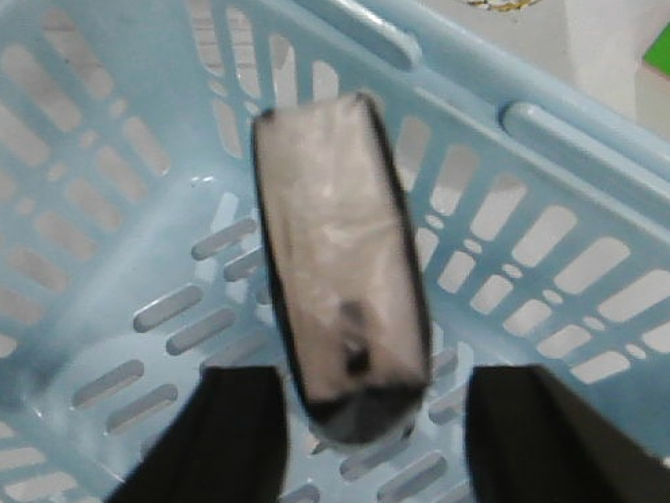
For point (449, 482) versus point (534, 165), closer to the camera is point (534, 165).
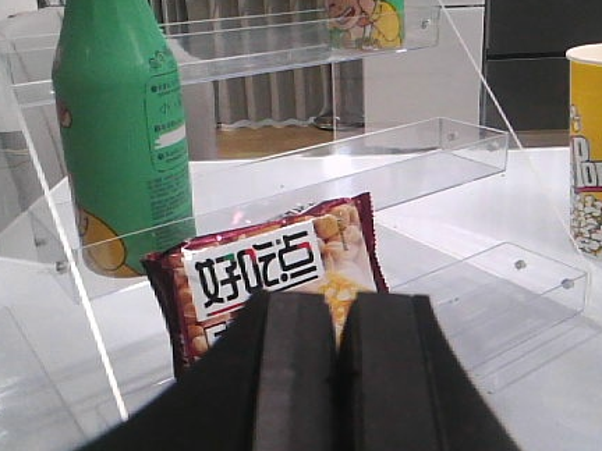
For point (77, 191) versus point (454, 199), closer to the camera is point (77, 191).
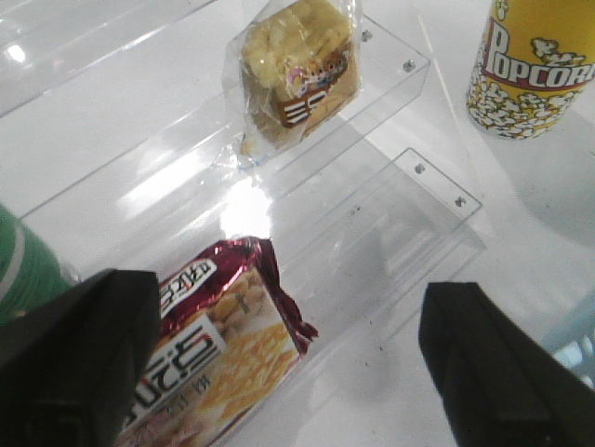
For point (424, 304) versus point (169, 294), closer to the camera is point (424, 304).
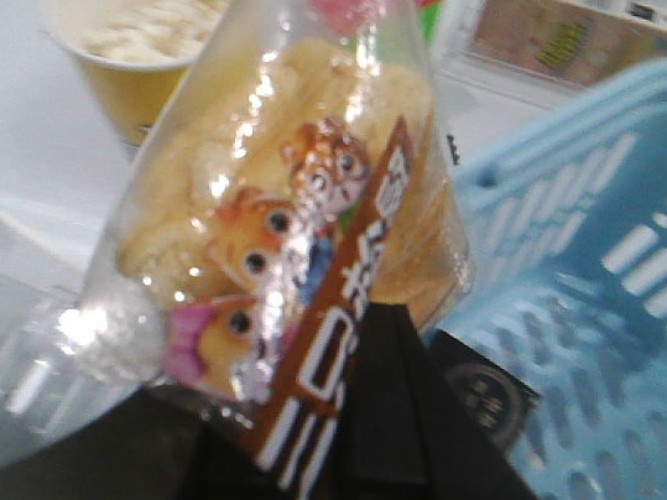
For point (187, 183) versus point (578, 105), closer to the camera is point (187, 183).
